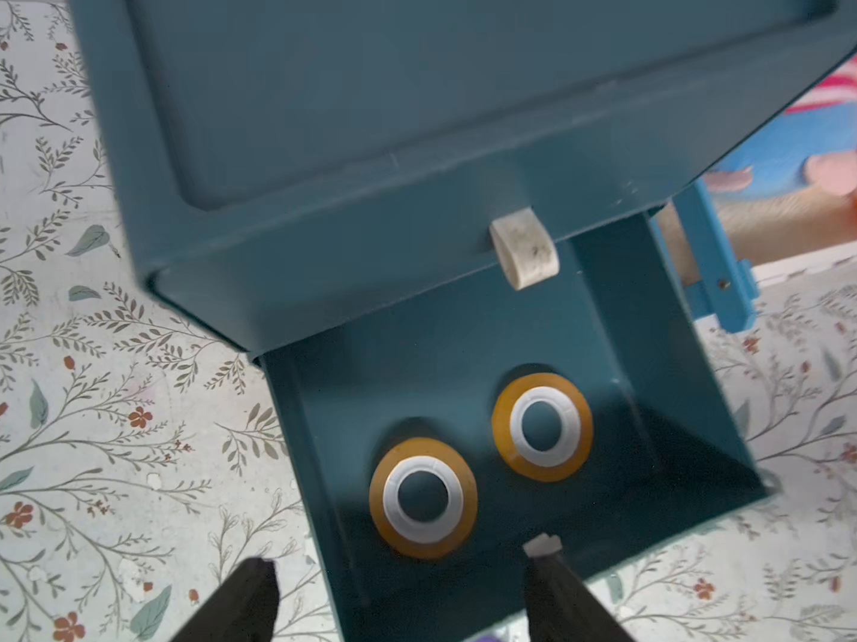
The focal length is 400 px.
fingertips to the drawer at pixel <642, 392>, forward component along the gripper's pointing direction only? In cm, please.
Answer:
12.6cm
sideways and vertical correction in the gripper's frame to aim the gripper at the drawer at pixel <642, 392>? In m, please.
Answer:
right 0.129m, down 0.032m
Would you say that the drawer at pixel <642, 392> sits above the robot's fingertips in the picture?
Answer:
yes
